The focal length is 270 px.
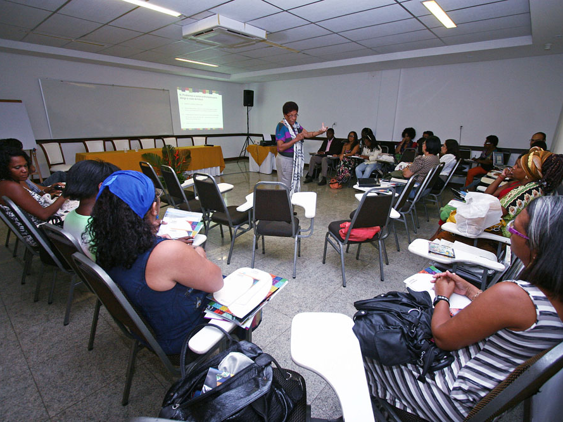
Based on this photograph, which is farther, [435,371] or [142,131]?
[142,131]

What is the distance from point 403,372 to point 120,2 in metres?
4.59

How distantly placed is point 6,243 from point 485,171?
25.2 ft

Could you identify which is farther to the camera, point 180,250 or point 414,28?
point 414,28

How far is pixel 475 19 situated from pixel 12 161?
212 inches

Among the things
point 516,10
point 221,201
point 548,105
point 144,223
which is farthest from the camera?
point 548,105

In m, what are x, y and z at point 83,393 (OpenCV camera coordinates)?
(-1.07, 0.99, 1.47)

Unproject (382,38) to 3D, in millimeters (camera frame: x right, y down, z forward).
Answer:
(1697, -2901, 4509)

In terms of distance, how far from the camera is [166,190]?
3679 mm

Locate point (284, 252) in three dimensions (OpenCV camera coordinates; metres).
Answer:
(0.03, 0.49, 3.16)

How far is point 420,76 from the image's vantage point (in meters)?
6.65

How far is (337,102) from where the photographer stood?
8.14m

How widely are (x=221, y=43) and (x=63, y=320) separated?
4.54 metres

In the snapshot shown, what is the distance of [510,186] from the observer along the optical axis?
249 cm

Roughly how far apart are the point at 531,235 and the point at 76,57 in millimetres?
7897

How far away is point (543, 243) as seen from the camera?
775mm

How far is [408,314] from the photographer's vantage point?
103 centimetres

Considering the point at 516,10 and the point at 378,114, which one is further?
the point at 378,114

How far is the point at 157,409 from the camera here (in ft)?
4.58

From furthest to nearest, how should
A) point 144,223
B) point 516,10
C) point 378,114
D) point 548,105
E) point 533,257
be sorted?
point 378,114
point 548,105
point 516,10
point 144,223
point 533,257

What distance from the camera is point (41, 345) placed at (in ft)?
5.84

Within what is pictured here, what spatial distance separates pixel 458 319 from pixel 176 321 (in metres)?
1.02

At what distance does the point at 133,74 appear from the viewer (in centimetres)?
739
